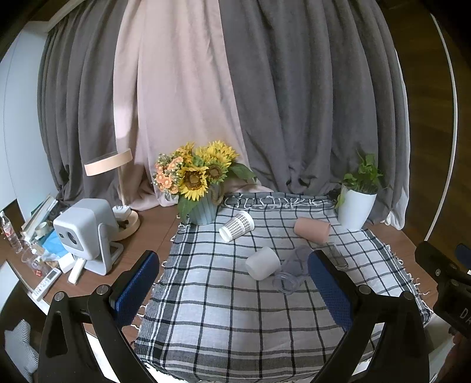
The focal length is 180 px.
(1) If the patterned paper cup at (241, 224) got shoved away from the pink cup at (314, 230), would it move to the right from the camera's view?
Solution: No.
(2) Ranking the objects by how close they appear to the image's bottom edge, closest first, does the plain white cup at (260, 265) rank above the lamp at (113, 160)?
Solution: Yes.
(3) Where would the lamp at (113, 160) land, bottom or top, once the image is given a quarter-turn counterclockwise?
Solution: Bottom.
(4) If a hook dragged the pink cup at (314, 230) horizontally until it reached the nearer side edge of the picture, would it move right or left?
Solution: Right.
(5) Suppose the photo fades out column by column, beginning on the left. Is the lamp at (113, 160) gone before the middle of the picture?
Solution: Yes.
